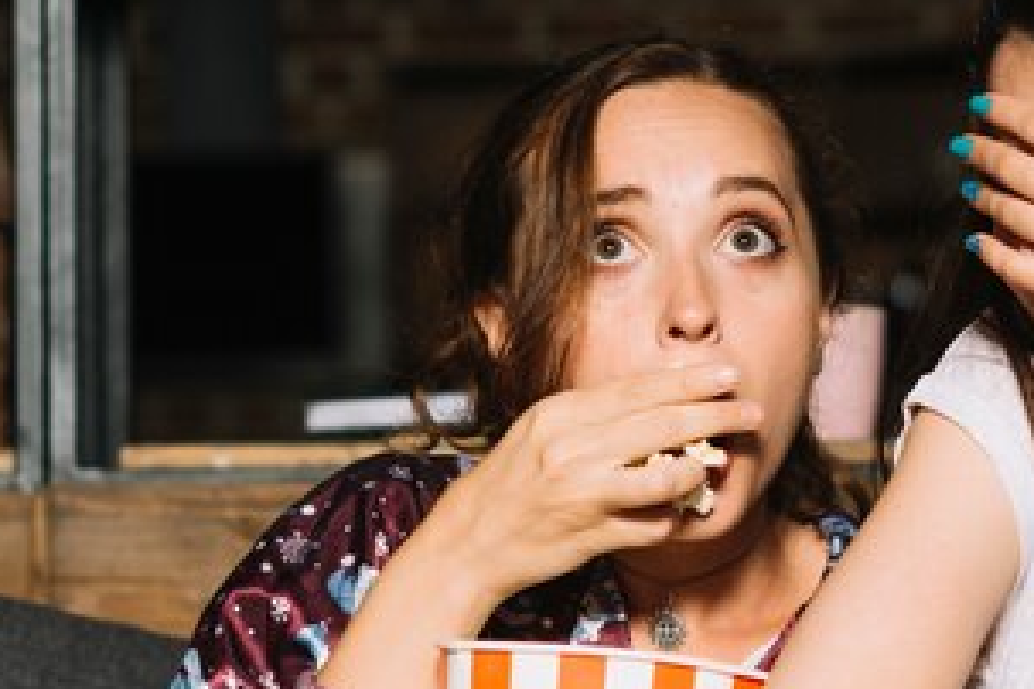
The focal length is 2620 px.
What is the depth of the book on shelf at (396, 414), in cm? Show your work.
Opposite edges: (302, 420), (471, 408)
Real size ≈ 13.1 cm
Apparent size = sqrt((471 - 302)^2 + (420 - 408)^2) = 169 px
Depth = focal length * real size / apparent size = 2620 * 13.1 / 169 = 203.1 cm
